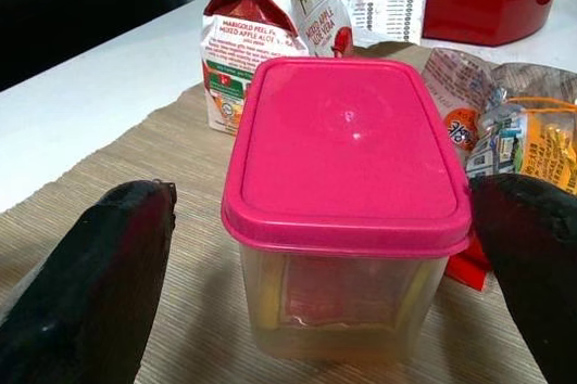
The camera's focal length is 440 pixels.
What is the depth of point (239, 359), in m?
0.141
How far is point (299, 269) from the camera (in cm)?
10.9
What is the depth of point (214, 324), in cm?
15.1
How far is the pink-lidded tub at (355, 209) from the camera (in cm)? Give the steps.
Physical span ≈ 5.9 cm
Edge pixels: (221, 209), (471, 209)
Span in pixels = 471 − 221 = 250 px
Distance = focal length × physical span ÷ span in pixels = 440 × 5.9 ÷ 250 = 10.4 cm
